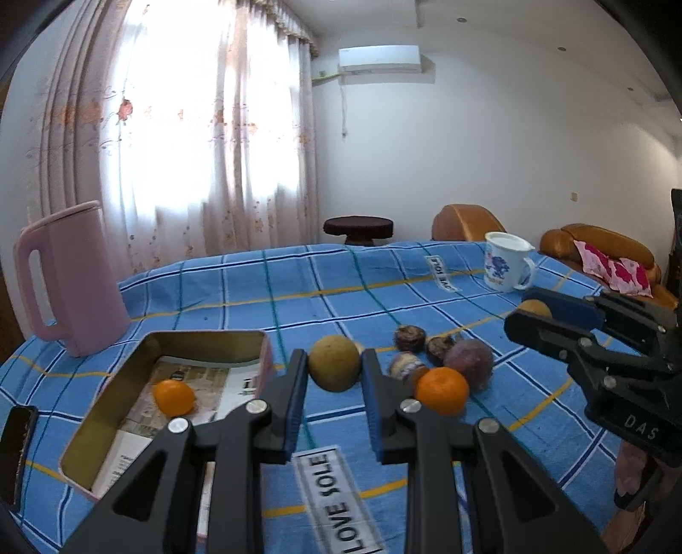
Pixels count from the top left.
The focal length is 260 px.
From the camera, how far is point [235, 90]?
113.6 cm.

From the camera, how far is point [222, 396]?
21.9 cm.

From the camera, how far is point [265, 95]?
147.1 cm.

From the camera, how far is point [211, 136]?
109.9 cm.

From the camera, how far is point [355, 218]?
232.9 cm.

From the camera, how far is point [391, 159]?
226.1 cm.

